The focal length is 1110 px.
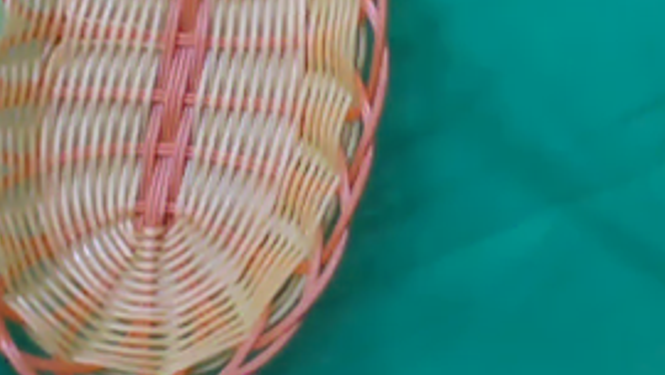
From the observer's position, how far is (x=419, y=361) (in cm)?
41.3

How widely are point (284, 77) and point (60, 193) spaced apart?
0.298ft

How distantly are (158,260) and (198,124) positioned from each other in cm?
5.0

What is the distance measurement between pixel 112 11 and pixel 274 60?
0.061 metres

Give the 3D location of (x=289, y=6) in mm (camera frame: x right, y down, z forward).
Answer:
(-15, -63, 383)

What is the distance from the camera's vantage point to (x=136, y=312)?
0.395 metres

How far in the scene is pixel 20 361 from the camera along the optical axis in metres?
0.370

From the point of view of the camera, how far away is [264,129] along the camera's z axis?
0.389 metres

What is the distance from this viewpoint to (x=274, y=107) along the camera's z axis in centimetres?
38.7

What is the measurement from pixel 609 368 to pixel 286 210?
0.129m

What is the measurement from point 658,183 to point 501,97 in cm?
6.1

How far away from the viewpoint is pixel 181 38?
1.273ft

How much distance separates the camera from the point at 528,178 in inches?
15.73

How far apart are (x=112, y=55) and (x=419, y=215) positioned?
4.89 inches

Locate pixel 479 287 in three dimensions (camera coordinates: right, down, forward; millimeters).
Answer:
(52, 35, 408)

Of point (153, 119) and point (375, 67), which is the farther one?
point (153, 119)

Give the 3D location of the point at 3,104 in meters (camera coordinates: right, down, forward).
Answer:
(-0.115, -0.029, 0.381)

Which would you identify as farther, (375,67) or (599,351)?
(599,351)

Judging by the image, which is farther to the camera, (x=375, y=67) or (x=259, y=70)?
(x=259, y=70)

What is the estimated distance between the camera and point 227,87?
0.389 m

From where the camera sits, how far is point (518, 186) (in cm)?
40.0
